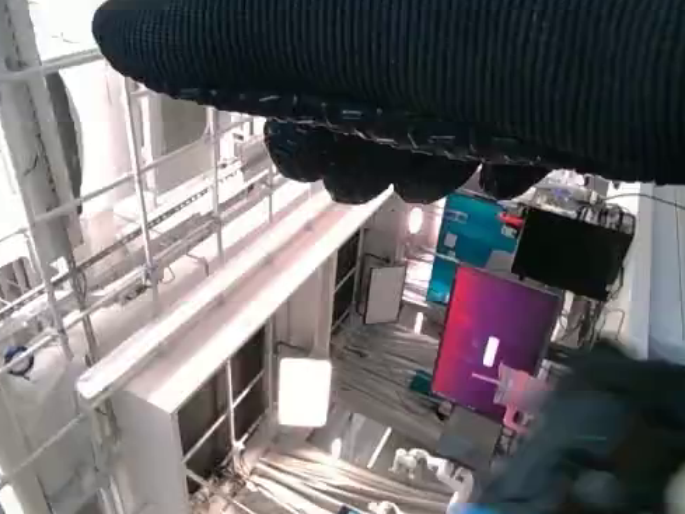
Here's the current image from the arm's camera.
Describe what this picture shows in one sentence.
A tilted view of a cluttered indoor workspace with white railings and ledges on the left, screens and a white robot-like arm on the right, and a large dark ribbed object across the top.
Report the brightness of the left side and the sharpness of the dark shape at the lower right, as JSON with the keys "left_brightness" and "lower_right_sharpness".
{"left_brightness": "very bright, partly washed out", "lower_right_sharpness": "blurry"}
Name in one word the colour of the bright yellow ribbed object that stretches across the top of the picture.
Black
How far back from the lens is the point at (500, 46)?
About 5.8 cm
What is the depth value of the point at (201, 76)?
About 7.6 cm
